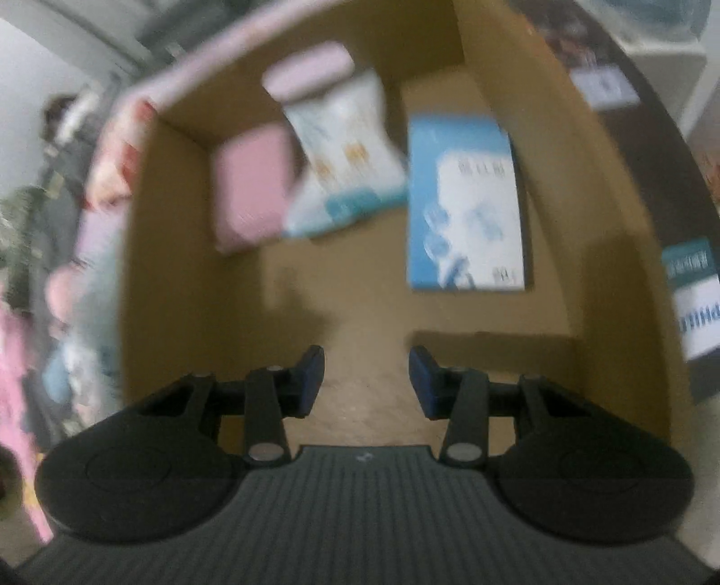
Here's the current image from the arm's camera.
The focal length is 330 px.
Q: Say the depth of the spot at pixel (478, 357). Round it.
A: It's about 19 cm away.
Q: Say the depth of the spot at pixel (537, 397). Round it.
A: It's about 7 cm away.
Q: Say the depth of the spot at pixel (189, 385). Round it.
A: It's about 8 cm away.
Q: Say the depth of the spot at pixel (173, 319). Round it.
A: It's about 21 cm away.
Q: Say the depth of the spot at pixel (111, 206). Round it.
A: It's about 41 cm away.
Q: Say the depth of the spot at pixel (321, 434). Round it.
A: It's about 22 cm away.
